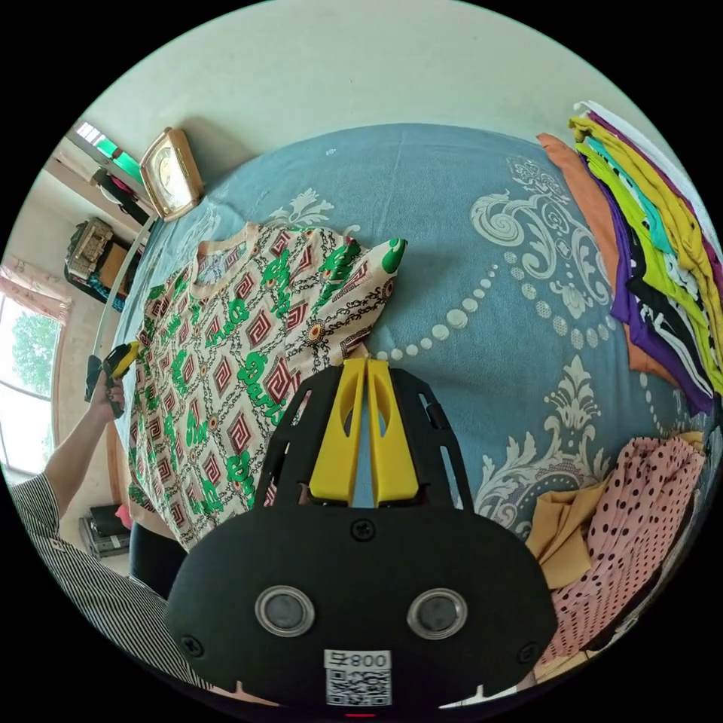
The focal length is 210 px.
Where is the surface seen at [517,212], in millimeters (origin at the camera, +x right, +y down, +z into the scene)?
(190, -191, 177)

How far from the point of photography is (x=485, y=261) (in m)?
0.180

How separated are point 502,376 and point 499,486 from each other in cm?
9.6

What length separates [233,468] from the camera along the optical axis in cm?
21.2

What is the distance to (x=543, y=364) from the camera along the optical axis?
0.149 meters

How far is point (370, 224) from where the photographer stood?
0.226 metres

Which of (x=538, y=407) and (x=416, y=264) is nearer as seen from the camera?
(x=538, y=407)

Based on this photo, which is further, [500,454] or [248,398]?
[248,398]

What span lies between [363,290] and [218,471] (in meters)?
0.285

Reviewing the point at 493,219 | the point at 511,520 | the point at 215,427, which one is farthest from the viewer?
the point at 215,427

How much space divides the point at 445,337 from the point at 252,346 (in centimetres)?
21.7

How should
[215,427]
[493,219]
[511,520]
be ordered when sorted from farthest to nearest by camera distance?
[215,427] → [493,219] → [511,520]

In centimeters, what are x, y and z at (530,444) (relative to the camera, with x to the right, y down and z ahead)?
(14.3, 6.6, 14.0)

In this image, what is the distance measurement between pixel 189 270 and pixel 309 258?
33.5 cm

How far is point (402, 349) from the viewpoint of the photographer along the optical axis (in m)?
0.189

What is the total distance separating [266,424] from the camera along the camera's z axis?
20.8 cm

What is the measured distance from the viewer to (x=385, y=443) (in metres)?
0.074

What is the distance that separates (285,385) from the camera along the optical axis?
211mm

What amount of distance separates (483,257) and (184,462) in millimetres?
495

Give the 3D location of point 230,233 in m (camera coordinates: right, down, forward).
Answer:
(-0.262, -0.262, 0.316)

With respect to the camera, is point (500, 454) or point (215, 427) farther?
point (215, 427)

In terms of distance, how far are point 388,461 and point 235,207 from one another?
1.832 ft

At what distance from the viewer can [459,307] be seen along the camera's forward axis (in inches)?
7.14
